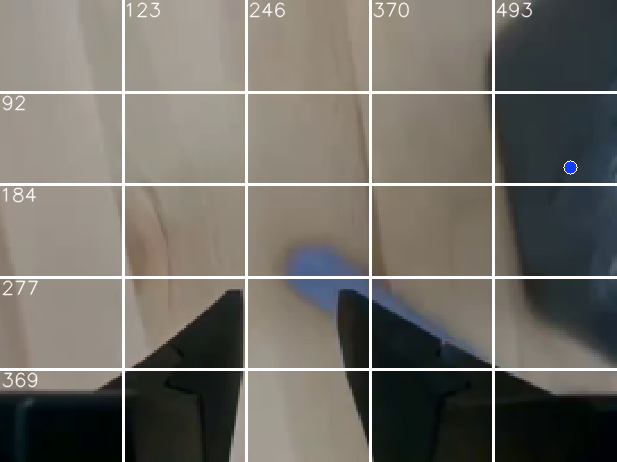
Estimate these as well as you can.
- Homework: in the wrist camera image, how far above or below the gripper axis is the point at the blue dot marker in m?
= up: 0.026
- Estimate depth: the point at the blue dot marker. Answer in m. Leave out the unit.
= 0.145
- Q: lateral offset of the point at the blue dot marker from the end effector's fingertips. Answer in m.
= right: 0.099
